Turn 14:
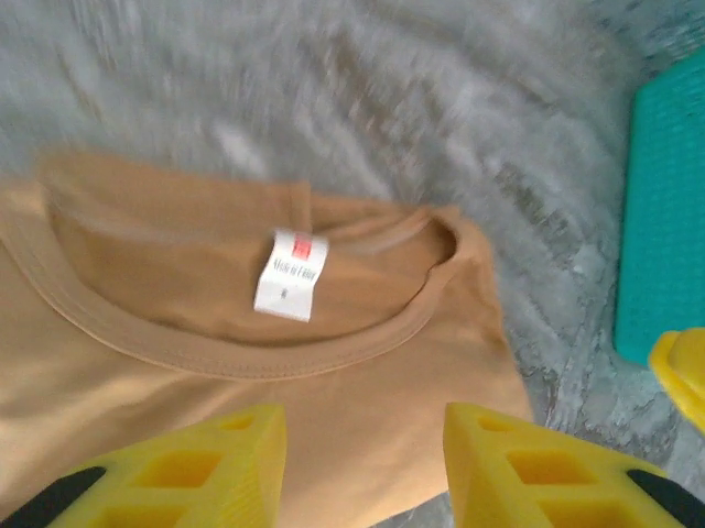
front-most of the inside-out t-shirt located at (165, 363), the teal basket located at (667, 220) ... The inside-out t-shirt.
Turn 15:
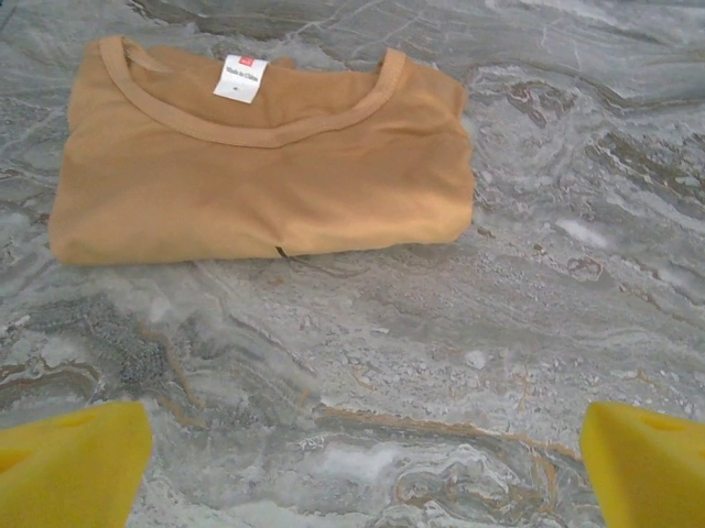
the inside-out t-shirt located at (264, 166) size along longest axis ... 239 millimetres.
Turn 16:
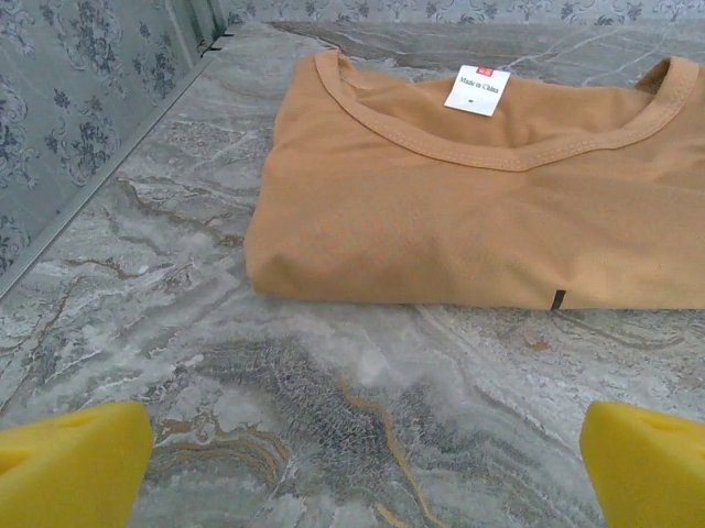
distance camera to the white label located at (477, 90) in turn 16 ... 222 millimetres.
